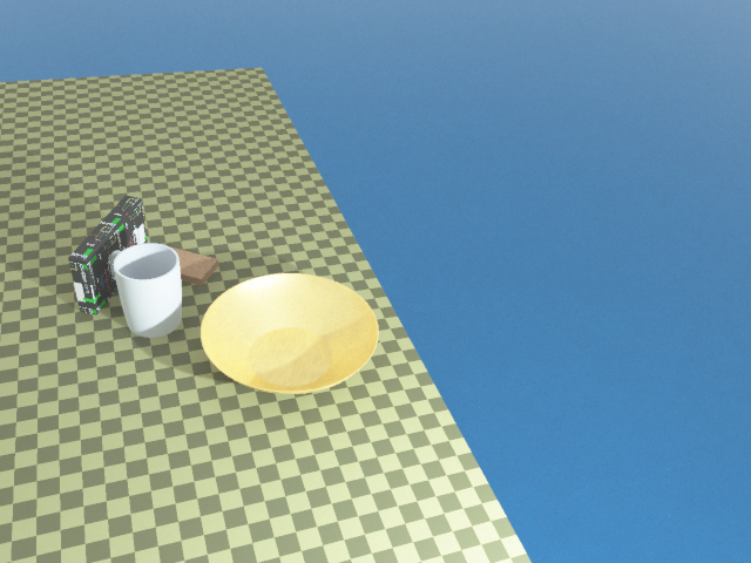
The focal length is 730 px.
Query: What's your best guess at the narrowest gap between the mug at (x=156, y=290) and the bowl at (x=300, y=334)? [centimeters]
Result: 5
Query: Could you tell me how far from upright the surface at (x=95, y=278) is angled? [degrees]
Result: 1
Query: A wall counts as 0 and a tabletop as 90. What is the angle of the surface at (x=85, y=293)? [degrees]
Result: 0
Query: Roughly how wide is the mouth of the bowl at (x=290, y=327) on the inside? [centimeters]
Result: 22
